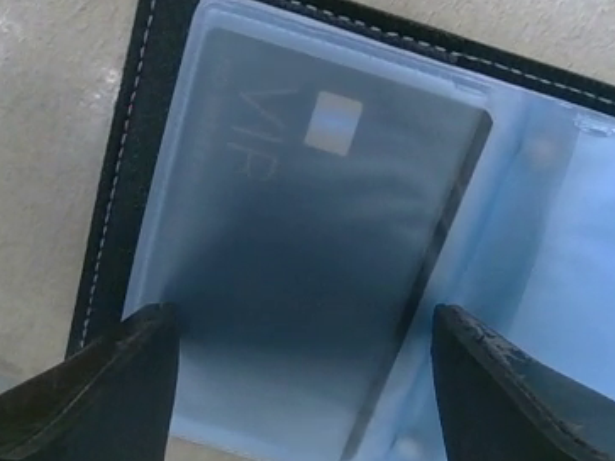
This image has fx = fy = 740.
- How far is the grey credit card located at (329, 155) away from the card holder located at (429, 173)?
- 1.9 cm
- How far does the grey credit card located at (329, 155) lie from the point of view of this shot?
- 13.7 cm
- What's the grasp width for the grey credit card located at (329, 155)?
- 5.3 cm
